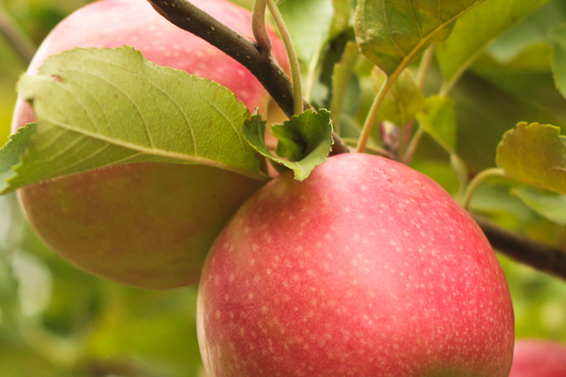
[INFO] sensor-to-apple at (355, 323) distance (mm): 312
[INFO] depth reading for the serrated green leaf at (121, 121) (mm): 305
